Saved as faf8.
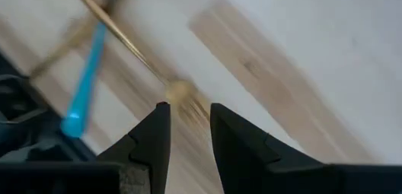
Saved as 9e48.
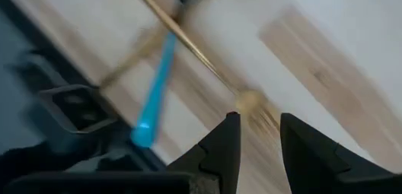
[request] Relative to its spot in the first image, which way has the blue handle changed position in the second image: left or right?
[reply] right
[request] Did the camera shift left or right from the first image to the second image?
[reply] left
